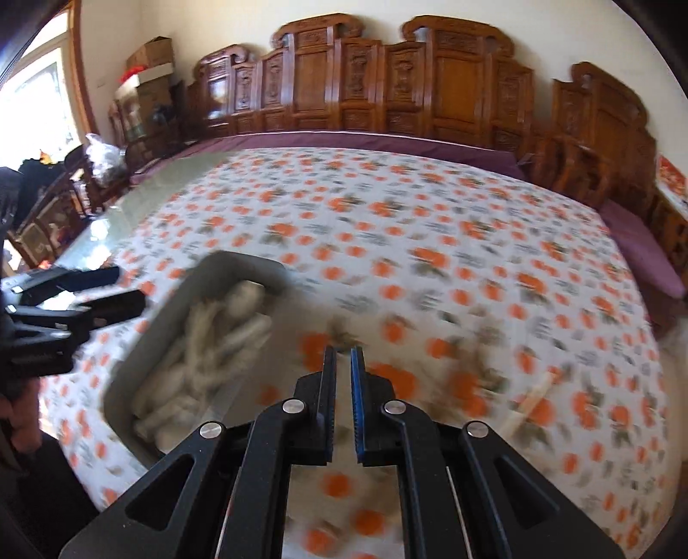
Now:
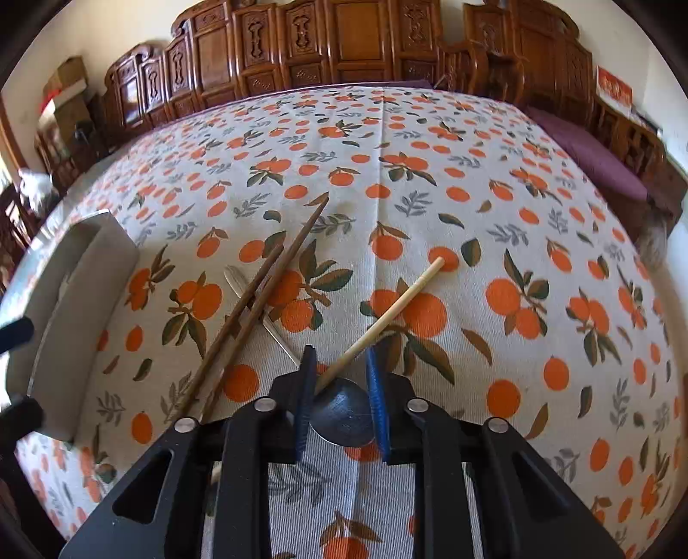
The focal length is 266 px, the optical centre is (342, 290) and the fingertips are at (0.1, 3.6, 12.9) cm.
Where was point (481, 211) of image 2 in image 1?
[576, 338]
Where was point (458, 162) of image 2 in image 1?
[563, 287]
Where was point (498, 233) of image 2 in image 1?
[583, 358]
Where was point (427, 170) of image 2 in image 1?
[545, 294]
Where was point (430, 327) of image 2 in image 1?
[542, 419]
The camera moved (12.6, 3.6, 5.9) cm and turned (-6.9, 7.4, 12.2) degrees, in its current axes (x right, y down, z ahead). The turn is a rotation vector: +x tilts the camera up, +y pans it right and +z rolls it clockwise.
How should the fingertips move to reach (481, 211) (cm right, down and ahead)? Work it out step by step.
In image 1: (576, 338)
Lens distortion: too large to triangulate
Estimated depth ≈ 18.5 cm
Right of the camera ≈ 11.1 cm
Down from the camera ≈ -6.3 cm
Offset = (right, down, depth) - fingertips = (11.1, -6.3, 18.5) - (0.1, 3.6, 12.9) = (11.0, -9.9, 5.6) cm
Is that point where the fingertips would close? no
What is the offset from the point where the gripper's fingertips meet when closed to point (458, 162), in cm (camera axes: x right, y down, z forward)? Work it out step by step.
In image 1: (563, 287)
Lens distortion: too large to triangulate
Estimated depth ≈ 22.8 cm
Right of the camera ≈ 11.7 cm
Down from the camera ≈ -13.0 cm
Offset = (right, down, depth) - fingertips = (11.7, -13.0, 22.8) - (0.1, 3.6, 12.9) = (11.6, -16.6, 9.9) cm
Is that point where the fingertips would close? no
